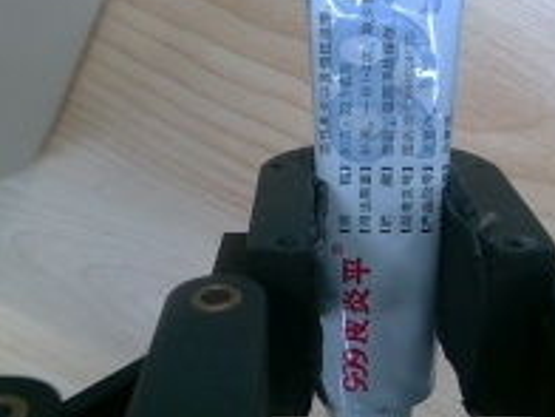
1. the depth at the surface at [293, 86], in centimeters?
21.2 cm.
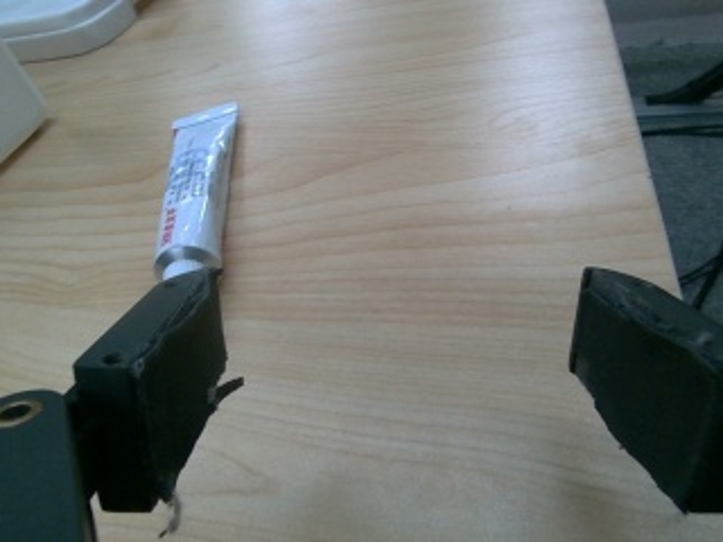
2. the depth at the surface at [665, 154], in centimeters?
97.9 cm.
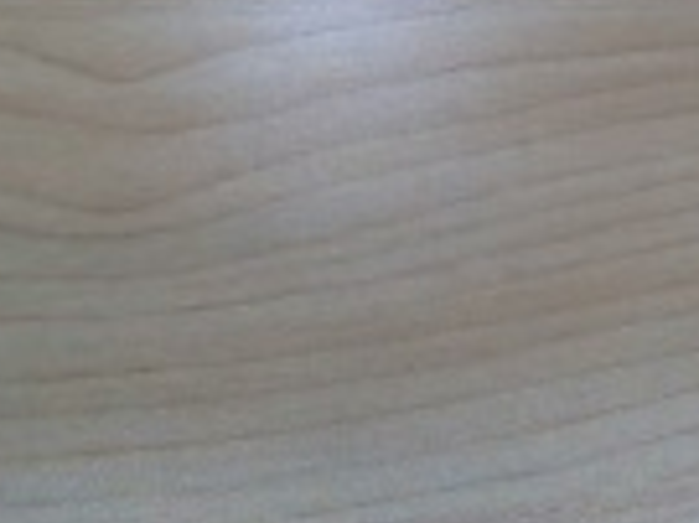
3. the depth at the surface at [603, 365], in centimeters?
17.1 cm.
